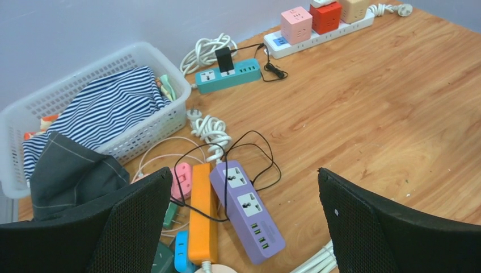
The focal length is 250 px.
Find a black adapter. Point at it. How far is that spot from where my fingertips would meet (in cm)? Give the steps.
Where the fingertips would meet: pixel (243, 169), depth: about 14.9 cm
Black adapter: pixel (223, 53), depth: about 56.4 cm
Ahead = object depth - fingertip depth = 56.4 - 14.9 = 41.5 cm
Right of the fingertips: about -4.9 cm
Down from the fingertips: about -21.5 cm
Distance = sqrt(ahead^2 + right^2 + down^2) = sqrt(41.5^2 + (-4.9)^2 + (-21.5)^2) = 47.0 cm
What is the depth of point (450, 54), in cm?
57.3
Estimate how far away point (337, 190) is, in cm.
11.3
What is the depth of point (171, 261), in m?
0.34
